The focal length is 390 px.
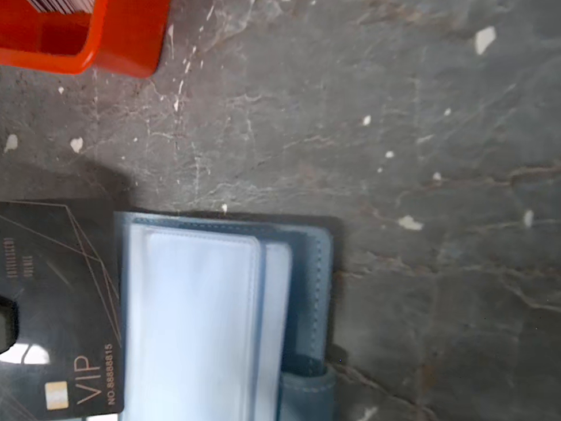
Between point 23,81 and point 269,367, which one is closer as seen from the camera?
point 269,367

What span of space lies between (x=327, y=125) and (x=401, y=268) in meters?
0.05

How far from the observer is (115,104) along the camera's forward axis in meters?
0.16

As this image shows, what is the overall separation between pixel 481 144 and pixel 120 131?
13.1cm

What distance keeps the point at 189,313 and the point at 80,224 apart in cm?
5.6

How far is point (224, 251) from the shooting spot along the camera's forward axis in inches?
4.89

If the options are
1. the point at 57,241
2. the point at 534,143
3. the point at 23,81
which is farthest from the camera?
the point at 23,81

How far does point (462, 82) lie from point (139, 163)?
0.11 metres

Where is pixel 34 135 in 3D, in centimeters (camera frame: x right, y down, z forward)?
(-12.6, -3.6, 18.1)

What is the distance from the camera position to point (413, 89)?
123mm

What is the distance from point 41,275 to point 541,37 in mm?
168

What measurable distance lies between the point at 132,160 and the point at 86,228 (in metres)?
0.03

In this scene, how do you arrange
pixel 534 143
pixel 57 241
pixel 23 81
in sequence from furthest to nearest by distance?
pixel 23 81 > pixel 57 241 > pixel 534 143

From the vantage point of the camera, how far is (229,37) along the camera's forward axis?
0.475 feet

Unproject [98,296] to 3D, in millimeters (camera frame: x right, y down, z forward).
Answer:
(-72, 32, 140)

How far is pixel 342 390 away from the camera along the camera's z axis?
0.13m

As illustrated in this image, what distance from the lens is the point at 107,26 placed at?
0.383 feet

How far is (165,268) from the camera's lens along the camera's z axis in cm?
13.6

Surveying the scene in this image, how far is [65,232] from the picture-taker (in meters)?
0.14

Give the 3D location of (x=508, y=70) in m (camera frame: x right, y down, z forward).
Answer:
(0.056, -0.033, 0.117)

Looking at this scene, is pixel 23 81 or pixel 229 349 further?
pixel 23 81

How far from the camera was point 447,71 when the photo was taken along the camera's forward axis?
0.12m

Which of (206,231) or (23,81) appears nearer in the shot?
(206,231)
